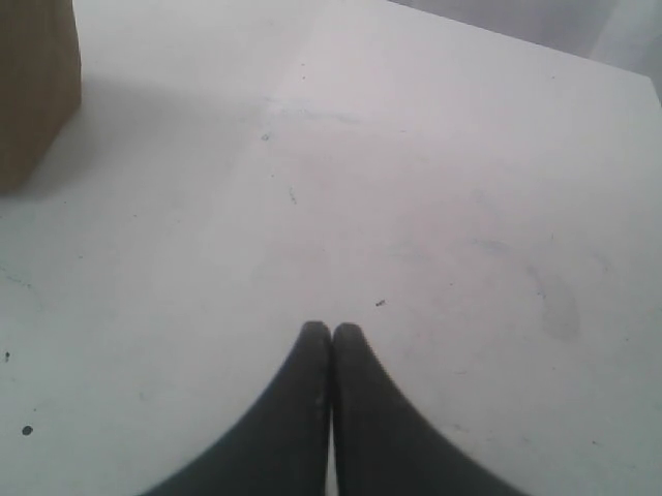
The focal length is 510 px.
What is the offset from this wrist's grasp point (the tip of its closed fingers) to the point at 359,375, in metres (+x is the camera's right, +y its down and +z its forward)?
(0.006, -0.005, -0.029)

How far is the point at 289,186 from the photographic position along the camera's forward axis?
1.247ft

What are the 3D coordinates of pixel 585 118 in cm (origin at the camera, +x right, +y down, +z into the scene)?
(26.1, -11.0, 52.4)

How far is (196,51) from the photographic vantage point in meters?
0.474

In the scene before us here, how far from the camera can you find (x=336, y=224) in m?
0.364

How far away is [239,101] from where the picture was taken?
436mm

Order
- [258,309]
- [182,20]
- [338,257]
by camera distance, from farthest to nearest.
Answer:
[182,20] → [338,257] → [258,309]

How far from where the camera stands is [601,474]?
0.280m

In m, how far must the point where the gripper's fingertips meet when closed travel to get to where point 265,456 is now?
0.054

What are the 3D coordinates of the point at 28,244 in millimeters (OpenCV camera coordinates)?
(-181, 11, 308)

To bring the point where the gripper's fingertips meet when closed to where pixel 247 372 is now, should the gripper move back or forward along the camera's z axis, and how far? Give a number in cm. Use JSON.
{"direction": "forward", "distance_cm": 16.1}

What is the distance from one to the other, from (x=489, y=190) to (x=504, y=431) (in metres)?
0.200

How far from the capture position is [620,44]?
0.679 metres

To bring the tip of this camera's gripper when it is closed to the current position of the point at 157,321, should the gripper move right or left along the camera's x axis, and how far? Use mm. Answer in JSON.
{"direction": "left", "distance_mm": 97}

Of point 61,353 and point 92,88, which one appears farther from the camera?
point 92,88

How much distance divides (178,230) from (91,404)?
118mm

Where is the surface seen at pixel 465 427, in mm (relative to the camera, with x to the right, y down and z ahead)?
(75, 111, 283)

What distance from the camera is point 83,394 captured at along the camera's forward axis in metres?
0.258

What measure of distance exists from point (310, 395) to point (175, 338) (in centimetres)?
22.1

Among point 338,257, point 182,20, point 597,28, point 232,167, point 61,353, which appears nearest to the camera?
point 61,353

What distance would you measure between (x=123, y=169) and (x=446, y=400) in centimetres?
26.2

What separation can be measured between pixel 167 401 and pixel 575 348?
0.252 meters

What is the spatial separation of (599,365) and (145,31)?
0.462 meters

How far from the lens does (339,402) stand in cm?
8.8

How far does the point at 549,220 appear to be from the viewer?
41.0 cm

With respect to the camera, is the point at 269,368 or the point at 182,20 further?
the point at 182,20

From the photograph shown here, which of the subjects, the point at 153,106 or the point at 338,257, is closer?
the point at 338,257
